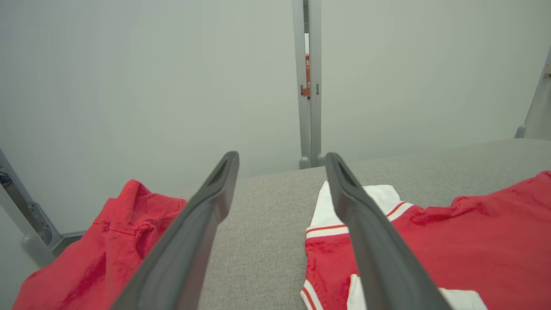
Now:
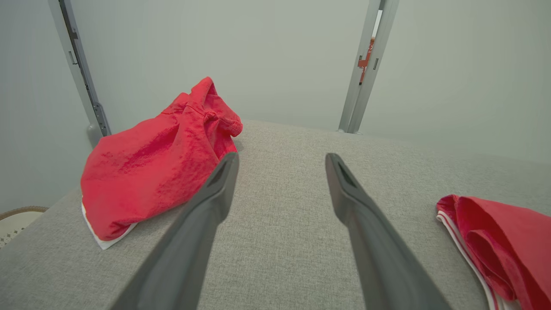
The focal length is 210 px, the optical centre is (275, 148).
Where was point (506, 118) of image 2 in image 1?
[445, 105]
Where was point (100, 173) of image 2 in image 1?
out of view
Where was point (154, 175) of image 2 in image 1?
out of view
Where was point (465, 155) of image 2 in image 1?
[423, 162]
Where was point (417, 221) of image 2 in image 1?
hidden
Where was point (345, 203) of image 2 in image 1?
on the gripper
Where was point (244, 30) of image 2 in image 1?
[178, 87]
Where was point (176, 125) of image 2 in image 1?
[106, 250]
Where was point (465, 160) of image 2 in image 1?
[426, 168]
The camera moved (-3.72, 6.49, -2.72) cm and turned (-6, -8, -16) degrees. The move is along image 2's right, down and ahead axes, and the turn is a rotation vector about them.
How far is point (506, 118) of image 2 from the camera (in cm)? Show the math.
In image 1: (445, 105)
Lens distortion: too large to triangulate
Depth ~ 70.3 cm
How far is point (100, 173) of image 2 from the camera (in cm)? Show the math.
In image 1: out of view, so can't triangulate
Depth ~ 26.6 cm
